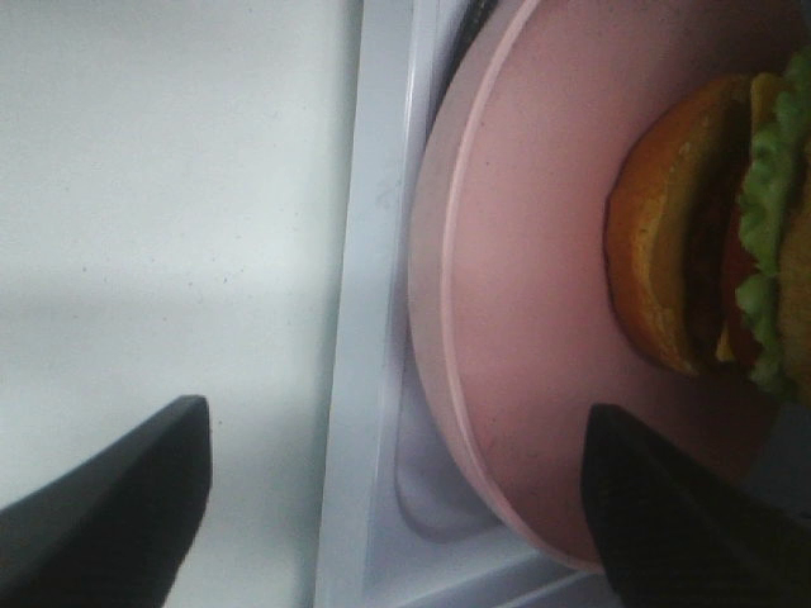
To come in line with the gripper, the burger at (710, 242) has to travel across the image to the left.
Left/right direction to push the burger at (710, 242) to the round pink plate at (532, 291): left.
